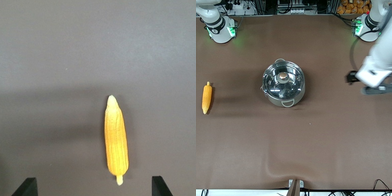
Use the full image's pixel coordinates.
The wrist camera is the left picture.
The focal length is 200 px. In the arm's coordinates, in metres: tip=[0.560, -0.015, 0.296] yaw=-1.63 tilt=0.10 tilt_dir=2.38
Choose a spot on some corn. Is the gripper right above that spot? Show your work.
Corn: pixel (116, 140)
Spot straight below the gripper: (109, 112)
Offset right in the image ≈ 0.014 m
Offset up in the image ≈ -0.062 m
Image right, in the arm's axes = (cos(yaw), sin(yaw)) = (cos(-1.63), sin(-1.63)) = (-0.059, -0.998)
Image up, in the arm's axes = (-sin(yaw), cos(yaw)) = (0.998, -0.059)
Move = offset right × image right + offset up × image up = 0.014 × (-0.059, -0.998) + (-0.062) × (0.998, -0.059) = (-0.063, -0.010) m
Target = tip + move = (0.560, -0.015) + (-0.063, -0.010) = (0.497, -0.025) m
Distance to move = √((-0.063)² + (-0.010)²) = 0.064 m
Lined up (within 0.02 m)? 0.064 ≥ 0.02, so no
